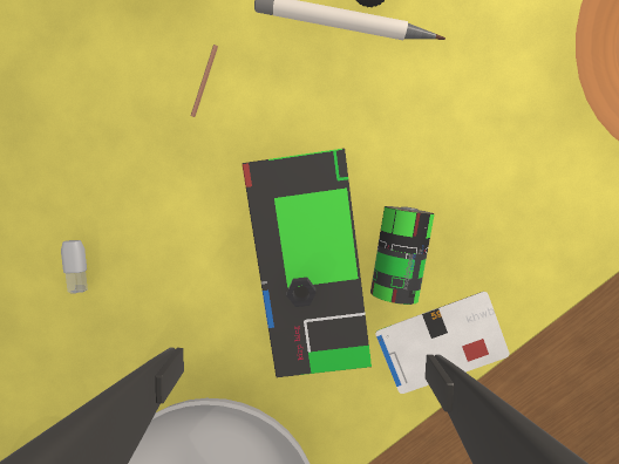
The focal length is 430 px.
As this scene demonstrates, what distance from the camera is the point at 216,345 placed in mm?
320

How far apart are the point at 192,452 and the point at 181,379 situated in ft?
0.198

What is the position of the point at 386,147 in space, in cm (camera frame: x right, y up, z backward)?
(5.3, 5.9, -29.7)

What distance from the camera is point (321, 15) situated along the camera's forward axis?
276 mm

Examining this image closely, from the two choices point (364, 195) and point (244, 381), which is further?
point (244, 381)

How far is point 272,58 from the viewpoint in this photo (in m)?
0.291

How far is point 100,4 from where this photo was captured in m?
0.288

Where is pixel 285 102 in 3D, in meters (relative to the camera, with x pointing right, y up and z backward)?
(-0.017, 0.089, -0.295)

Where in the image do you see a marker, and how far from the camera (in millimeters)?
[340,18], 276 millimeters

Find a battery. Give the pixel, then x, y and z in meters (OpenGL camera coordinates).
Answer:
[401,254], at (0.059, -0.015, -0.275)

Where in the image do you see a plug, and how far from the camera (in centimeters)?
(74,265), 30.2 centimeters

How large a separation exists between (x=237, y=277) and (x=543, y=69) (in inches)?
9.96

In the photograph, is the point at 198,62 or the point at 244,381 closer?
the point at 198,62

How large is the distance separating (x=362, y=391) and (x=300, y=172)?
0.177 metres

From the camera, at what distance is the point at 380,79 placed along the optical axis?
291 mm

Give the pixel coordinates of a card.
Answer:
(443, 334)

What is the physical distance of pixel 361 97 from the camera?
11.54 inches

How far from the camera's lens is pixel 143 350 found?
12.69 inches

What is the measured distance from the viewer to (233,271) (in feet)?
1.024

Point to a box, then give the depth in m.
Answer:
(314, 250), 0.264 m

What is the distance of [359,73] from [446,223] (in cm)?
12.0
